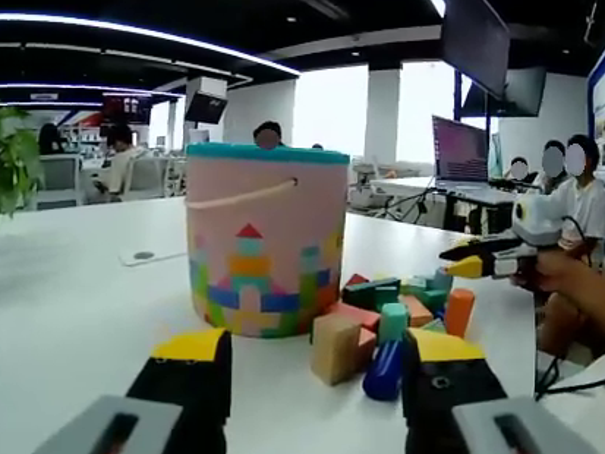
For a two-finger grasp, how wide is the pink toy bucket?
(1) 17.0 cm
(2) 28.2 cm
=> (1) 17.0 cm
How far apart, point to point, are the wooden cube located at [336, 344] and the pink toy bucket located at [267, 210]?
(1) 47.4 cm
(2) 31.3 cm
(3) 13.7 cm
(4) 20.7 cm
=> (3) 13.7 cm
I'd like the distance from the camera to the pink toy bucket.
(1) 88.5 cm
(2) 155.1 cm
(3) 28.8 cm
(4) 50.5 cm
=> (3) 28.8 cm
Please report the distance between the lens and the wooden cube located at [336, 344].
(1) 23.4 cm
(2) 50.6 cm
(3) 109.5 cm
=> (1) 23.4 cm
